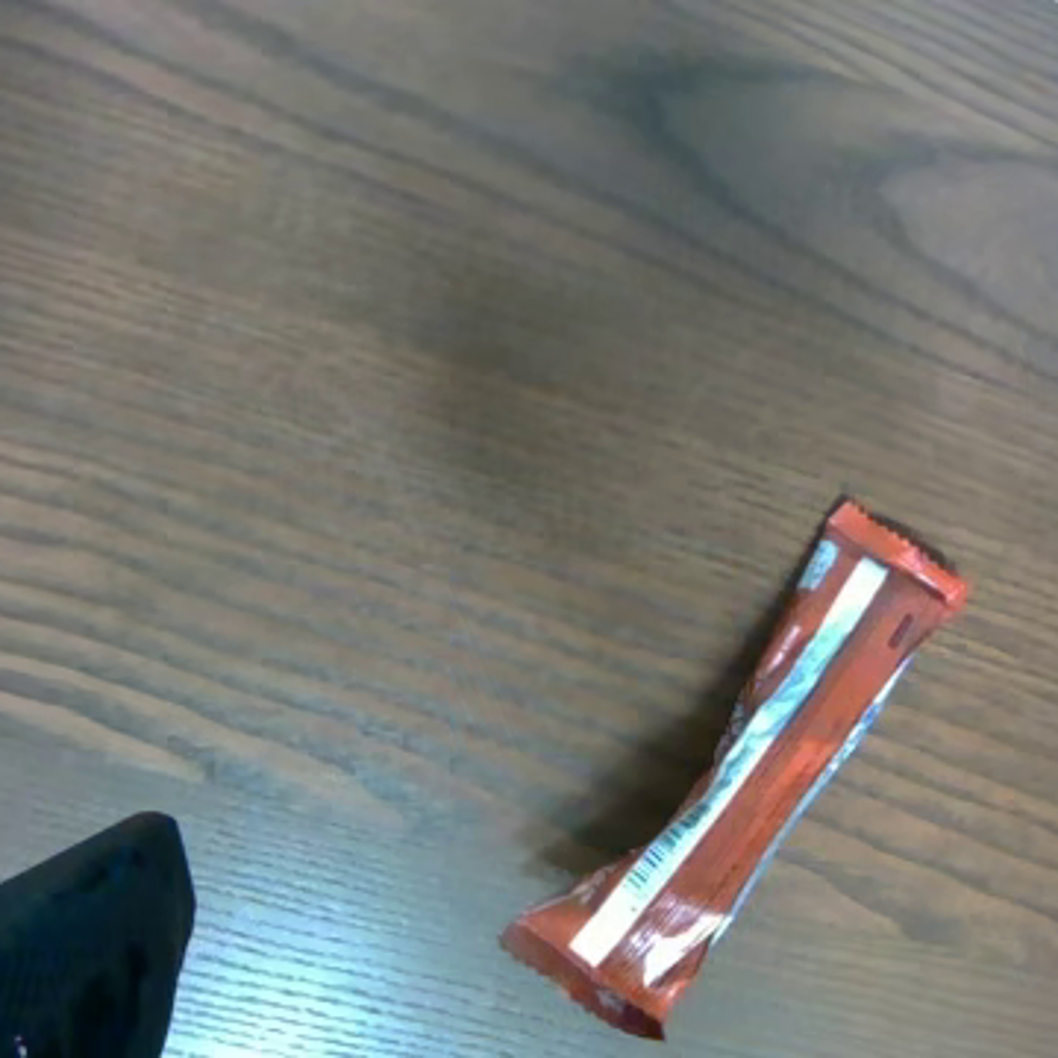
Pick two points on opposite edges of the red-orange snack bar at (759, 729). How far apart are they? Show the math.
True size ≈ 17.3 cm
Opposite edges: (573, 998), (897, 533)
Apparent size = √((897 − 573)² + (998 − 533)²) = 567 px
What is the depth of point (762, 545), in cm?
31.6
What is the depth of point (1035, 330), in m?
0.346
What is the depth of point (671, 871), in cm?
26.5
